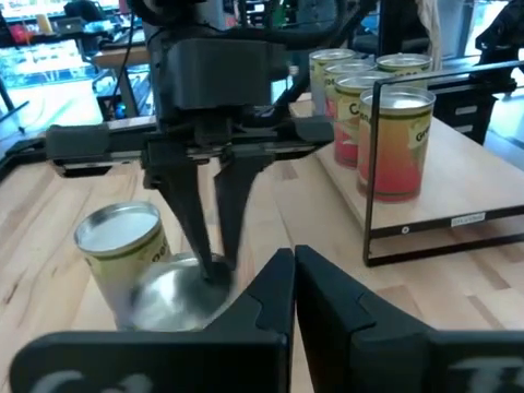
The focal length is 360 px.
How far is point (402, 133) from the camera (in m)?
0.315
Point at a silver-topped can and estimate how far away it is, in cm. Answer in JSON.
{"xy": [402, 64], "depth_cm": 43.0}
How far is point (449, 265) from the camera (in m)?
0.339
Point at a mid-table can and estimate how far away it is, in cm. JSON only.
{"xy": [354, 83], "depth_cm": 38.8}
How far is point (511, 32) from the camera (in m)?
0.667
